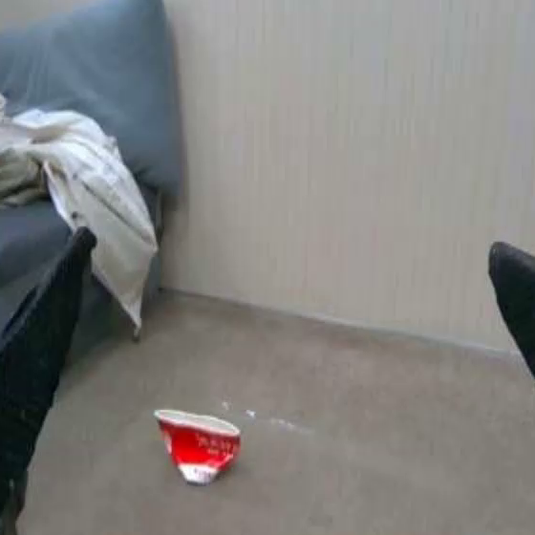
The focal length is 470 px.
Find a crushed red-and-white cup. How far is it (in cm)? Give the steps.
Position in the image: (200, 446)
Endpoints: (164, 444), (237, 455)
Size in pixels = sqrt((237 - 164)^2 + (455 - 444)^2) = 74 px
Actual size: about 13.1 cm
Depth = focal length * actual size / size in pixels = 470 * 13.1 / 74 = 83.2 cm
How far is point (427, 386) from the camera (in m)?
1.052
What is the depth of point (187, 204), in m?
1.402
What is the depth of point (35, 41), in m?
1.296
